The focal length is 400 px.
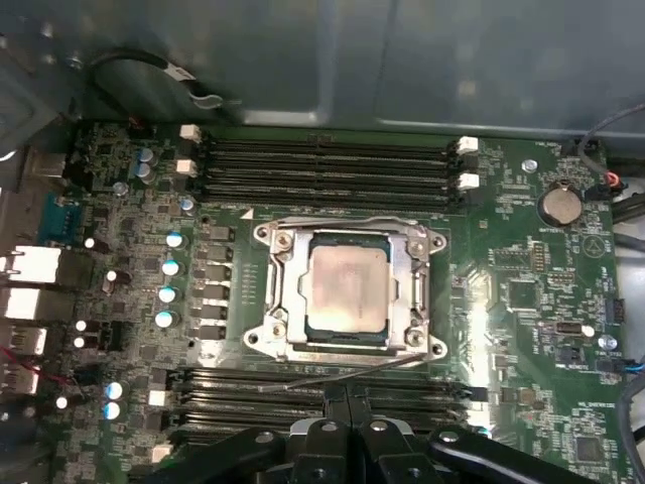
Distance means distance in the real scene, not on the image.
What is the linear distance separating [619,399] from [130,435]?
237mm

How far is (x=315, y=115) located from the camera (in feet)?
0.73

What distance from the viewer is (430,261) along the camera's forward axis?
8.36 inches

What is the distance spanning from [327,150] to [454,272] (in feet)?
0.31

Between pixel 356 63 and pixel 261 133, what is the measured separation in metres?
0.07

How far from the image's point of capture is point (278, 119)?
227 mm

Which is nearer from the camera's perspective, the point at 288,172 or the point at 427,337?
the point at 427,337

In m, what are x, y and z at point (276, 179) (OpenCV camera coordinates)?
(-0.024, -0.036, 0.220)

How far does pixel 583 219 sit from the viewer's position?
0.710 ft

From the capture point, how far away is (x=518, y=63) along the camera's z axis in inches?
6.58

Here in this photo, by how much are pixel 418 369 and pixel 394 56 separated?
0.15 m

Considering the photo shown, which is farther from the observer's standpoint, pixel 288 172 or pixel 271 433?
pixel 288 172

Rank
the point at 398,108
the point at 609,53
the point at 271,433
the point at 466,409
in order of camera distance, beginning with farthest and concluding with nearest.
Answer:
the point at 398,108, the point at 466,409, the point at 609,53, the point at 271,433

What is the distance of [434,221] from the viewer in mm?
217

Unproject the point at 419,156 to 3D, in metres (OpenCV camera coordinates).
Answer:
(0.055, -0.049, 0.220)

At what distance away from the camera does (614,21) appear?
0.470ft

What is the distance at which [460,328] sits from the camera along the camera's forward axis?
0.673 feet
